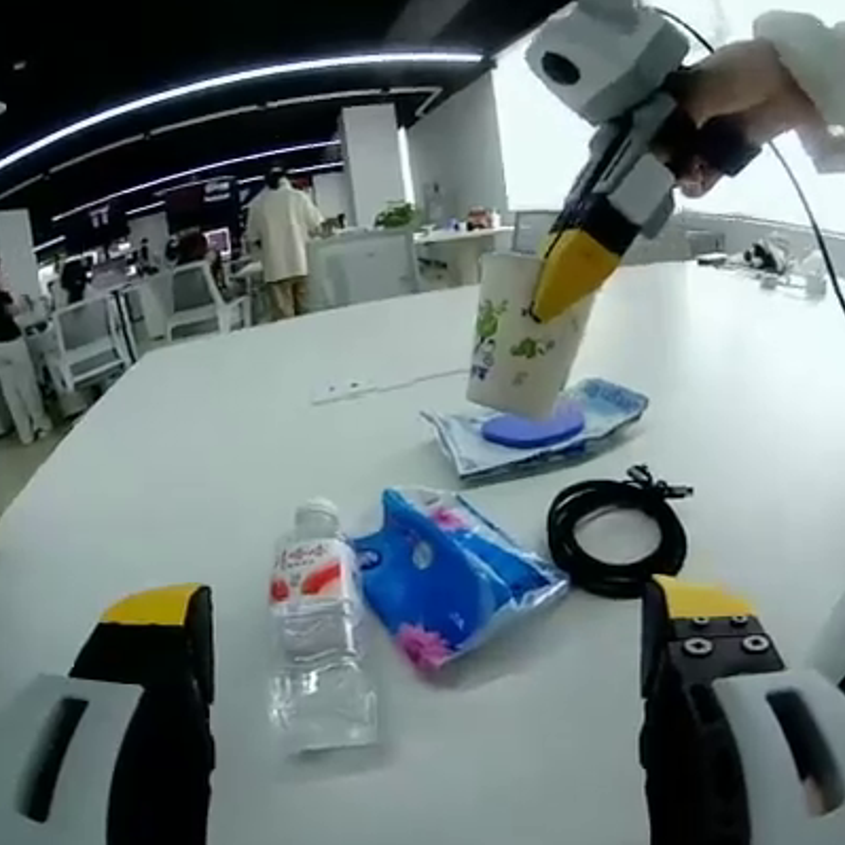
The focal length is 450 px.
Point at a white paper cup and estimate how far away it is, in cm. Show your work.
Position in the image: (524, 358)
Endpoints: (510, 411), (540, 262)
Apparent size = √((540 − 510)² + (411 − 262)²) = 152 px
Real size ≈ 8.0 cm
Distance = focal length × real size / apparent size = 450 × 8.0 / 152 = 23.7 cm
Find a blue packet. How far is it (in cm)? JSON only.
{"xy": [447, 577], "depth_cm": 25.8}
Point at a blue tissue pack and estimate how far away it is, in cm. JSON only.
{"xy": [608, 405], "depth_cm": 44.6}
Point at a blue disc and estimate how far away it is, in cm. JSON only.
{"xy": [519, 433], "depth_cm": 41.8}
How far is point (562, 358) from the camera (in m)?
0.227
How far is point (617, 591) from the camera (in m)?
0.242
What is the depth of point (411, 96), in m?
5.301
